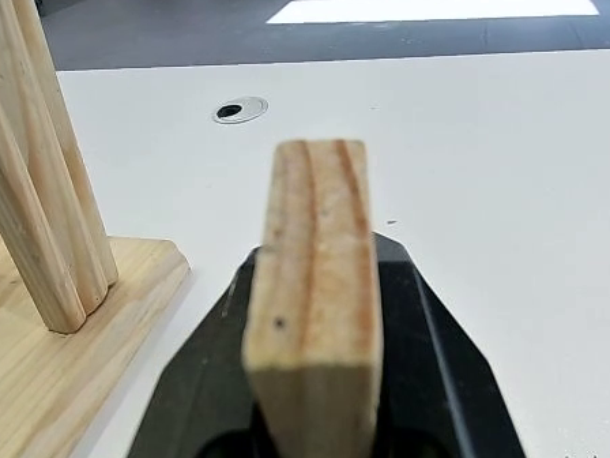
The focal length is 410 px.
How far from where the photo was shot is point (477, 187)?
0.28m

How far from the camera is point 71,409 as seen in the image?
7.43 inches

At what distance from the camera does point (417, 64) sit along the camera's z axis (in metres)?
0.45

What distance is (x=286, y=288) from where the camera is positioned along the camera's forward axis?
0.208 feet

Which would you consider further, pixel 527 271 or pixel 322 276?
pixel 527 271

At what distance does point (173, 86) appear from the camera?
20.53 inches

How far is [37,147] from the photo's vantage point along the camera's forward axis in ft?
0.54

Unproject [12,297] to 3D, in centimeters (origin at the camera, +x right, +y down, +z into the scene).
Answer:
(-16.2, 3.8, 23.7)

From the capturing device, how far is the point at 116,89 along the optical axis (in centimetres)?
55.2

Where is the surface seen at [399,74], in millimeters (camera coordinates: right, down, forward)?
(102, -166, 436)

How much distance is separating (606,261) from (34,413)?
284 millimetres

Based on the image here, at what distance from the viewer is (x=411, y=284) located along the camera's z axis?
0.07 metres

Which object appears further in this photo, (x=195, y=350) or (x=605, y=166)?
(x=605, y=166)

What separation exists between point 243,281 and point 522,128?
0.32 m

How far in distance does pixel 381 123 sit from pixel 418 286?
0.32 m

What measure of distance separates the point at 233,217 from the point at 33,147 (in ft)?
0.50

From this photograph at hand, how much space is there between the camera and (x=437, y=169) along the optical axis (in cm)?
30.2

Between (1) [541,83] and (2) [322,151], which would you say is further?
(1) [541,83]

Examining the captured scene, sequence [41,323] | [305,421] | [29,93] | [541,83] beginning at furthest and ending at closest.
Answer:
1. [541,83]
2. [41,323]
3. [29,93]
4. [305,421]

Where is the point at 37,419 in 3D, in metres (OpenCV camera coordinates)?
(-0.110, 0.078, 0.177)

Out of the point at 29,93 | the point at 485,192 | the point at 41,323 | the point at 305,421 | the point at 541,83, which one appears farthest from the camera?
the point at 541,83

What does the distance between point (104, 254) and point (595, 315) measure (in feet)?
0.81

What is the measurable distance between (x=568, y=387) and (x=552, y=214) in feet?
0.37
